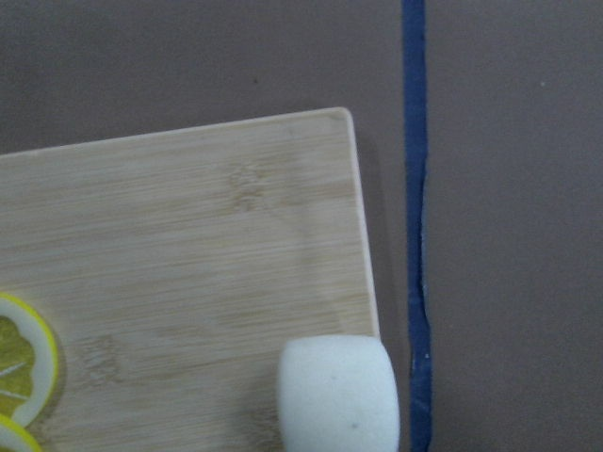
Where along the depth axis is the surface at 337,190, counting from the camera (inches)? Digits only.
6.6
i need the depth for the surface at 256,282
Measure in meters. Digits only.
0.168
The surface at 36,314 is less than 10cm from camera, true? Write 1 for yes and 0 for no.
0
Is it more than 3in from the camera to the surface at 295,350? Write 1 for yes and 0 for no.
1
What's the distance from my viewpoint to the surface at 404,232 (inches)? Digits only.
7.1
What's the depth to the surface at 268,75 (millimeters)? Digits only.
180
